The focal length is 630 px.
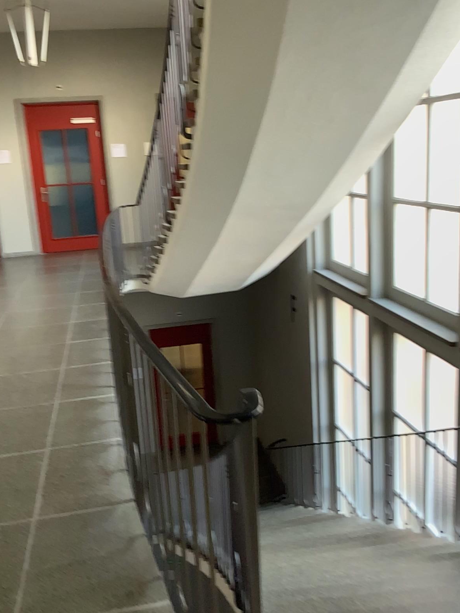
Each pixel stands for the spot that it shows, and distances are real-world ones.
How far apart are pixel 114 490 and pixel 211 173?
2575 millimetres

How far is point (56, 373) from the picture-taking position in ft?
14.9

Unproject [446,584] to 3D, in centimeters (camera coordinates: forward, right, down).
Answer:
(304, 103, 132)

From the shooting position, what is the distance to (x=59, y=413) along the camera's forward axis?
383cm

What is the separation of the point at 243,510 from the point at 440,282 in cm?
375

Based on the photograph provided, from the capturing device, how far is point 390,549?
4.29 m

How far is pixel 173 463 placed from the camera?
1.90 meters

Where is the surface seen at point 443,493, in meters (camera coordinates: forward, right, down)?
(4.69, 1.58, 1.38)

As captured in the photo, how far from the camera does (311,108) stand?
3.96 meters

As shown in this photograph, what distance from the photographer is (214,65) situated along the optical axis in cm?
369

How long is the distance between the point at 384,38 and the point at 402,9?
0.23m

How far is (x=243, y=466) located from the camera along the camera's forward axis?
1.65m

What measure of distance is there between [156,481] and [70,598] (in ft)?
1.90

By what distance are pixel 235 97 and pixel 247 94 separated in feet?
0.28

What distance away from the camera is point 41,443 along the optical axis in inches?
136

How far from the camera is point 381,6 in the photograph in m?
3.11

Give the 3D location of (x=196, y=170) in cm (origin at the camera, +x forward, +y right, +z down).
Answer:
(469, -25, -103)
